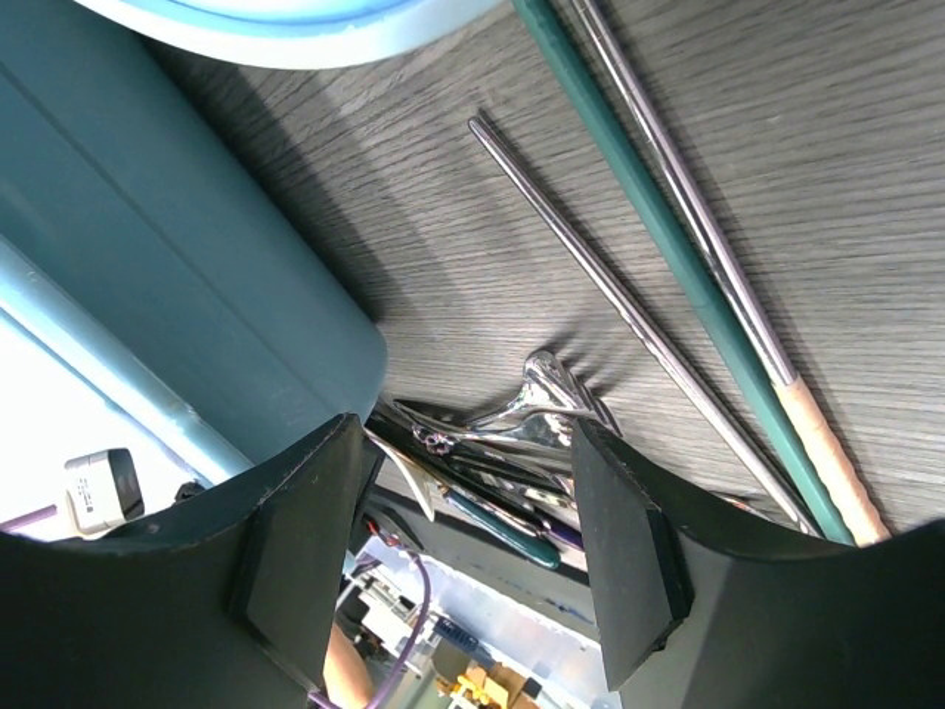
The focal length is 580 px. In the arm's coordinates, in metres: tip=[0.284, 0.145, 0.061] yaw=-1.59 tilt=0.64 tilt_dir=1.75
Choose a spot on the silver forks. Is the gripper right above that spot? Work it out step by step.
Silver forks: pixel (517, 421)
Going straight down, the gripper lands at: (561, 307)
Gap right in the image ~ -0.008 m
Gap up in the image ~ -0.086 m
Image right, in the arm's axes = (cos(yaw), sin(yaw)) = (cos(-1.59), sin(-1.59)) = (-0.019, -1.000)
Image up, in the arm's axes = (-sin(yaw), cos(yaw)) = (1.000, -0.019)
Move = gap right * image right + gap up * image up = -0.008 * (-0.019, -1.000) + (-0.086) * (1.000, -0.019) = (-0.086, 0.010) m
New position = tip + move = (0.284, 0.145) + (-0.086, 0.010) = (0.198, 0.155) m
Distance to move = sqrt((-0.086)**2 + 0.010**2) = 0.087 m
Lined up (within 0.02 m)? 0.087 >= 0.02, so no
